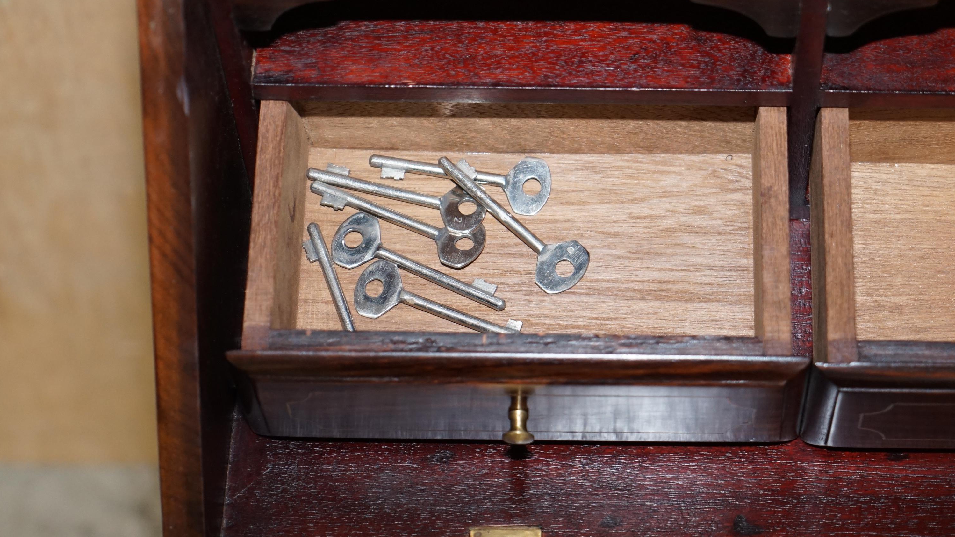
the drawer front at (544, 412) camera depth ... 0.457 metres.
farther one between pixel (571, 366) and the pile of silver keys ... The pile of silver keys.
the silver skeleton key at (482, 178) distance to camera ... 0.502 metres.
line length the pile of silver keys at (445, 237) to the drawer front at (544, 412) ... 0.083 metres.
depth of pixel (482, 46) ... 0.454 metres.
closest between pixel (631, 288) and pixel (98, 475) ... Pixel (631, 288).
